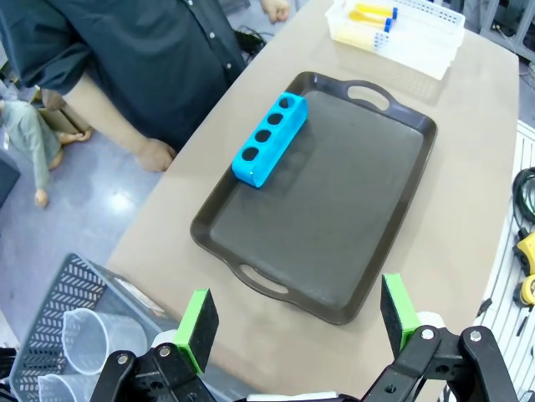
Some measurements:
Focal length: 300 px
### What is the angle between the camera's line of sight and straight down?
24°

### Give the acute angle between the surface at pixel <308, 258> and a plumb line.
89°

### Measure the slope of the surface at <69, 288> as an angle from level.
87°

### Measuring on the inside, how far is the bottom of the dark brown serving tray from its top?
1.0 in

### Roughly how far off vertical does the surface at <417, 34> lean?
86°

